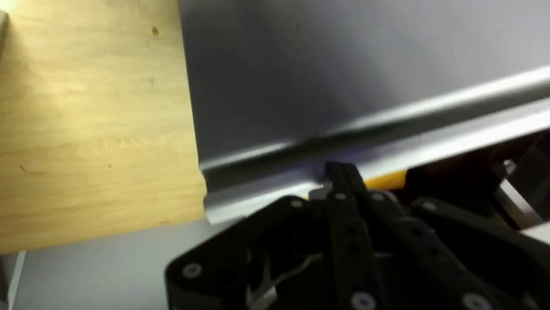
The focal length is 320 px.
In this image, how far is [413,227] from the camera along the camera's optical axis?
100 millimetres

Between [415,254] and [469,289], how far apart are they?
1.7 centimetres

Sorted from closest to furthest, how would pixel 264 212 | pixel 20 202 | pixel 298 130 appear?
pixel 264 212 → pixel 298 130 → pixel 20 202

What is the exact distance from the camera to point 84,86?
1.533 ft

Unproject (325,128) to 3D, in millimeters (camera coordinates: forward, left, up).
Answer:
(194, -30, 17)

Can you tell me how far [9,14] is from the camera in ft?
1.248

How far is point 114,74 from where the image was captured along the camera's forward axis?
18.29 inches

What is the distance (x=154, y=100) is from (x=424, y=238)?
0.493 meters

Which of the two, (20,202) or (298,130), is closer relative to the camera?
(298,130)

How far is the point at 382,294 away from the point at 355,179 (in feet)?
0.269

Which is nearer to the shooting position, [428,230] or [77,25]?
[428,230]

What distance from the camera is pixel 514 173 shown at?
16.73 inches

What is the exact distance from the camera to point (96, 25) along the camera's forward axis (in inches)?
16.26

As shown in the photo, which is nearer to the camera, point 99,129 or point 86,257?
point 99,129

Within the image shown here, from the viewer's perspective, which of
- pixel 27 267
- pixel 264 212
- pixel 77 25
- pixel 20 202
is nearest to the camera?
pixel 264 212

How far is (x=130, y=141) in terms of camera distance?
55.4 cm

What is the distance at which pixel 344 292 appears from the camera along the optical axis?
2.77 inches

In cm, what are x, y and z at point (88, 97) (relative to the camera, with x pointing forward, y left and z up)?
(47.9, 28.6, 8.9)

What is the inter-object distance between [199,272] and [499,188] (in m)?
0.495

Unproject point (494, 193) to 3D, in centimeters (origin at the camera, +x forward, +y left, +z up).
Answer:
(45.7, -31.5, -5.5)

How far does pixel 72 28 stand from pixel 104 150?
0.217 metres

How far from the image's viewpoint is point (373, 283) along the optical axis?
0.073 metres

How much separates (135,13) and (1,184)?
40.4 cm
